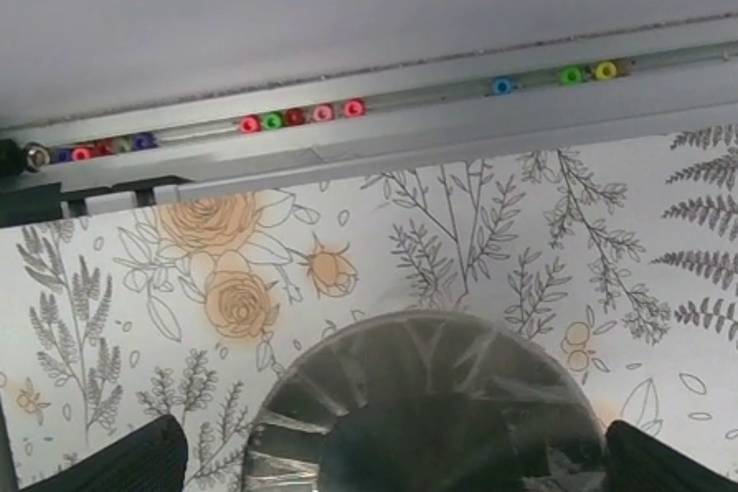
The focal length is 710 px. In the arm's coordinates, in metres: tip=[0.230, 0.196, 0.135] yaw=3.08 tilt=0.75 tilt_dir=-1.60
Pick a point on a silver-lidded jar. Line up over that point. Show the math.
Silver-lidded jar: at (425, 479)
Where the gripper would land: (396, 432)
Offset right in the image ≈ 0.006 m
Offset up in the image ≈ -0.003 m
Image right, in the arm's axes = (cos(yaw), sin(yaw)) = (cos(3.08), sin(3.08)) = (-0.998, 0.062)
Image up, in the arm's axes = (-sin(yaw), cos(yaw)) = (-0.062, -0.998)
Move = offset right × image right + offset up × image up = 0.006 × (-0.998, 0.062) + (-0.003) × (-0.062, -0.998) = (-0.006, 0.003) m
Target = tip + move = (0.230, 0.196) + (-0.006, 0.003) = (0.224, 0.199) m
Length of the move = √((-0.006)² + 0.003²) = 0.007 m
Lined up to begin with (within 0.02 m)? 0.007 < 0.02, so yes
